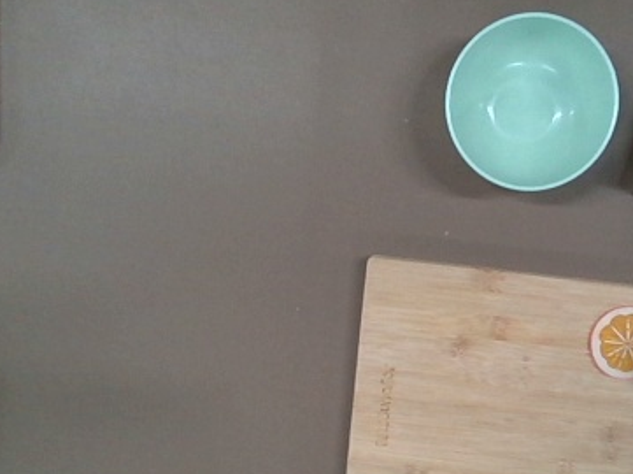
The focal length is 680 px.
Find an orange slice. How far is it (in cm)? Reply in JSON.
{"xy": [625, 343], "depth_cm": 53.4}
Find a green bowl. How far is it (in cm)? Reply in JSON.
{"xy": [532, 102], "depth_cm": 50.8}
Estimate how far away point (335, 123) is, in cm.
53.0
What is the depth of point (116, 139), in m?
0.540
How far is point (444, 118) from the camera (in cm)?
52.6
